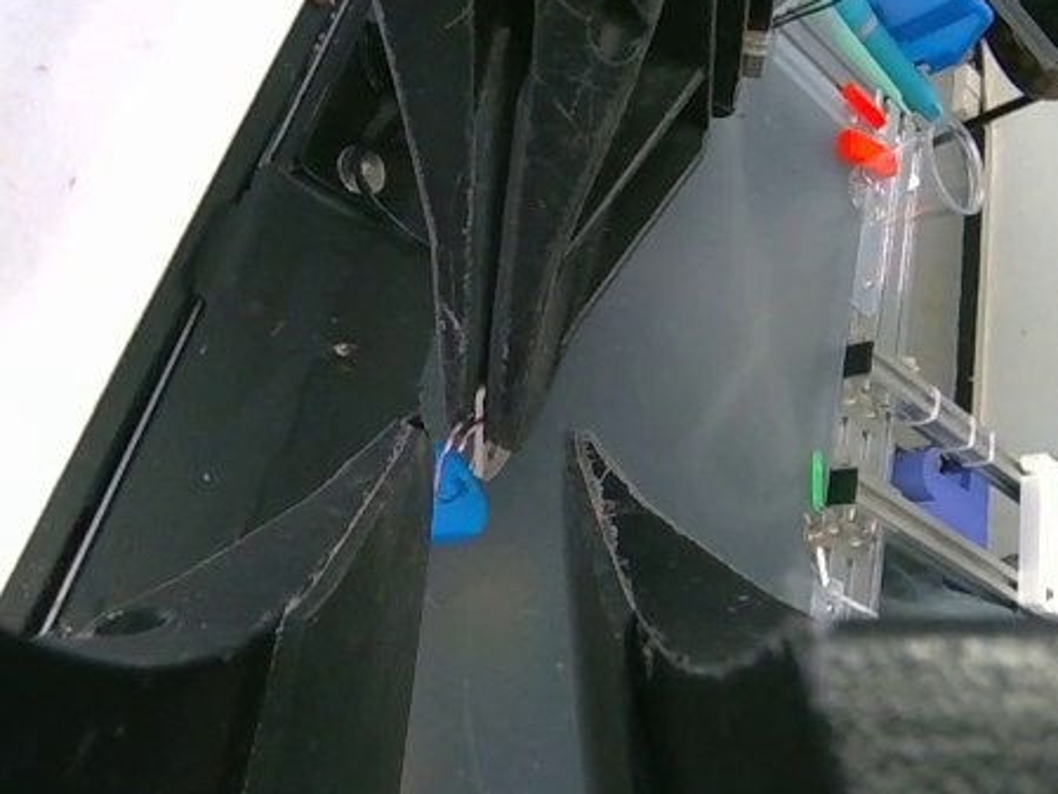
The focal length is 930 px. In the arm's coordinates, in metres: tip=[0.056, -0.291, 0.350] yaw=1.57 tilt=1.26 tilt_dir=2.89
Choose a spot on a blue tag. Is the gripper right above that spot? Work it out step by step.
Blue tag: pixel (463, 510)
Where the gripper would land: (50, 545)
Offset right in the image: about 0.014 m
Offset up in the image: about -0.007 m, ignoring height (the point only appears above the landing spot because of the viewpoint)
Image right, in the arm's axes = (cos(yaw), sin(yaw)) = (cos(1.57), sin(1.57)) = (0.001, 1.000)
Image up, in the arm's axes = (-sin(yaw), cos(yaw)) = (-1.000, 0.001)
Move = offset right * image right + offset up * image up = 0.014 * (0.001, 1.000) + (-0.007) * (-1.000, 0.001) = (0.007, 0.014) m
Target = tip + move = (0.056, -0.291) + (0.007, 0.014) = (0.063, -0.277) m
Length of the move = sqrt(0.007^2 + 0.014^2) = 0.016 m
Lined up (within 0.02 m)? 0.016 < 0.02, so yes
